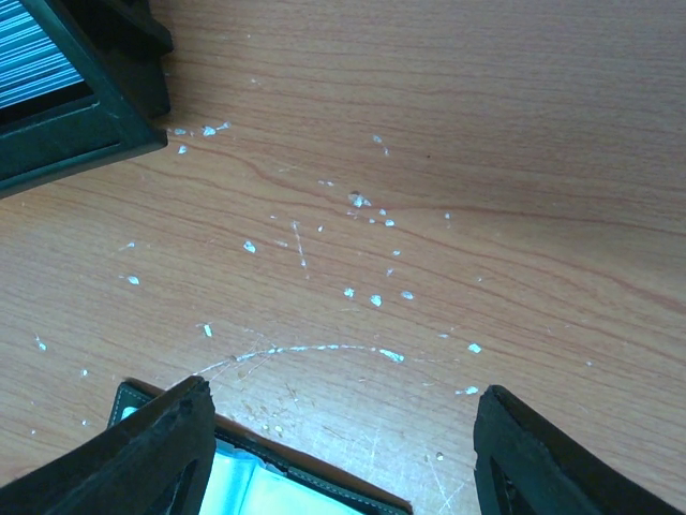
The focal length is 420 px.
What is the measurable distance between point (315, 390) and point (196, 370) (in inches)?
2.44

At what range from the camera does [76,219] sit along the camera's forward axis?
0.22 m

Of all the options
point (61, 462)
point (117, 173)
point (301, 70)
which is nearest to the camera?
point (61, 462)

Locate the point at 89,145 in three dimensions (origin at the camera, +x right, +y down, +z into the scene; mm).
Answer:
(-105, -46, 172)

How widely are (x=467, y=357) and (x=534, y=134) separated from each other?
94 mm

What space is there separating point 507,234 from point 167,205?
0.16 m

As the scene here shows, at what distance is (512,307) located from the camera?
16.9 centimetres

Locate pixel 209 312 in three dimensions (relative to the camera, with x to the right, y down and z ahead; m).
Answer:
(-0.065, 0.028, 0.204)

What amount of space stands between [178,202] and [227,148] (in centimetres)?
3.7

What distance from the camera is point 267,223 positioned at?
0.638 feet

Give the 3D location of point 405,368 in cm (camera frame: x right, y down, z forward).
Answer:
(2.7, 4.9, 18.0)

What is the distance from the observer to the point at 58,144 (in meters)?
0.17

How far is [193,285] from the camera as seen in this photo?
0.20 metres

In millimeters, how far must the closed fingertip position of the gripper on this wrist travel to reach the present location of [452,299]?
92

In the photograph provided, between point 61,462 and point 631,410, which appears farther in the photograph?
point 631,410

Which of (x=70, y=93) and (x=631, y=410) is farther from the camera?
(x=70, y=93)

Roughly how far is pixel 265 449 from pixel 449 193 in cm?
14.3

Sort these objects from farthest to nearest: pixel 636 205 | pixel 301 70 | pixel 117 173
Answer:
pixel 117 173 > pixel 301 70 > pixel 636 205

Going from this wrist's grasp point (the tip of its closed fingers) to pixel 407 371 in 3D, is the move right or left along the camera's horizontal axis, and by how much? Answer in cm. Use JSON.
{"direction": "right", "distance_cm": 2.7}

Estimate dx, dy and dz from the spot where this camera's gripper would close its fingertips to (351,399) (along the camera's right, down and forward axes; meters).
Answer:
(0.002, 0.032, 0.091)

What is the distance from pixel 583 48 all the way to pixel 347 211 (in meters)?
0.11

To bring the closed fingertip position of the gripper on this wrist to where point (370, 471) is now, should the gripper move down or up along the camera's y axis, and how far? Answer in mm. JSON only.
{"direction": "down", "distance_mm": 63}

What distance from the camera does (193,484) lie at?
0.275ft

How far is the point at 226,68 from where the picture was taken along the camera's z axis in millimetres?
197

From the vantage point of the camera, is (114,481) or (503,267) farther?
(503,267)

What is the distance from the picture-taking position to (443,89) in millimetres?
173

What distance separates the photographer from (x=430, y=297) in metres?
0.18
